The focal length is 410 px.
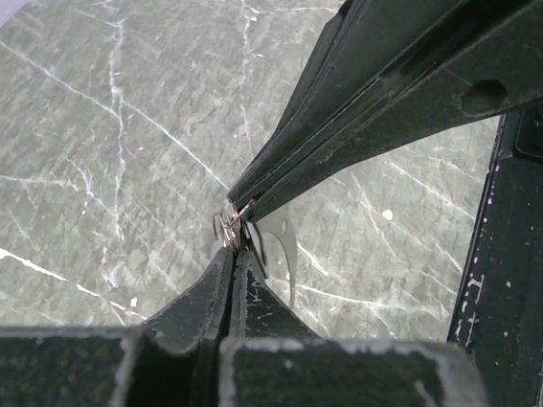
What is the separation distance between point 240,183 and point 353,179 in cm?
28.6

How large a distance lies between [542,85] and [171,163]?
0.39m

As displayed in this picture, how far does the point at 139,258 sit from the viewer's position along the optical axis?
0.39 m

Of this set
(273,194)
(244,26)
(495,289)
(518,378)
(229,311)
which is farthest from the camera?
(244,26)

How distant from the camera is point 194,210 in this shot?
1.340ft

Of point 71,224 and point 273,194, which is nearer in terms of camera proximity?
point 273,194

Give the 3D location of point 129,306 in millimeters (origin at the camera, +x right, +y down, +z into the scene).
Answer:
(-127, 93, 364)

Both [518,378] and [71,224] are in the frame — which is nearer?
[518,378]

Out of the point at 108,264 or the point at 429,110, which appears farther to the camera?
the point at 108,264

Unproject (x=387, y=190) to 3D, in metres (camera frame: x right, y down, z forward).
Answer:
(0.109, -0.013, 0.396)

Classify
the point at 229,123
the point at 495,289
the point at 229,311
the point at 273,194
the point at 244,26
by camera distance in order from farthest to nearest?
1. the point at 244,26
2. the point at 229,123
3. the point at 495,289
4. the point at 273,194
5. the point at 229,311

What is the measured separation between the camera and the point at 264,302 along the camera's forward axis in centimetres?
9.4

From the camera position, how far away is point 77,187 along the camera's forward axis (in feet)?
1.45

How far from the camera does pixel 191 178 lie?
1.409 ft

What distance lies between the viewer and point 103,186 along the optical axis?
0.44 m

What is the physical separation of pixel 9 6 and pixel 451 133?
2.188ft

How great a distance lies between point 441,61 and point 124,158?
0.41 meters

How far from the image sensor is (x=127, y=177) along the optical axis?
440 mm

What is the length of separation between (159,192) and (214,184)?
0.193 ft

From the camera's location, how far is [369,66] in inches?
3.96

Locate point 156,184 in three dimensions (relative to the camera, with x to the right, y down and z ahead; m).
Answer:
(-0.121, -0.020, 0.430)

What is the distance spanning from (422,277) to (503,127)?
182 mm

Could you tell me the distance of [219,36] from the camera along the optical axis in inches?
21.30
